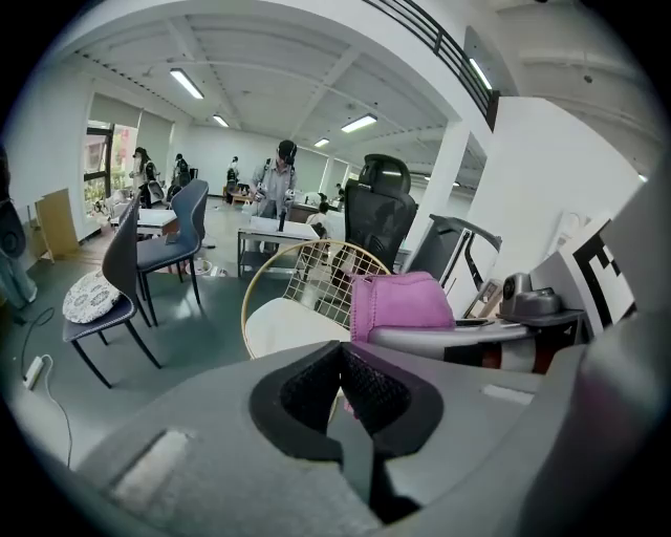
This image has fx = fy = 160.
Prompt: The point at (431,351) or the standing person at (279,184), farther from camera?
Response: the standing person at (279,184)

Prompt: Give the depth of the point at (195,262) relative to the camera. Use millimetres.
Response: approximately 1302 millimetres

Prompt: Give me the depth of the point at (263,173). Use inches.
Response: approximately 50.3 inches

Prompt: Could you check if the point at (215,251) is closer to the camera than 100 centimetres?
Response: no

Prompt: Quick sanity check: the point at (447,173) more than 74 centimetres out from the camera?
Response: yes

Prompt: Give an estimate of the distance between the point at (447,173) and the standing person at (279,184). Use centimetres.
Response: approximately 190.9 centimetres

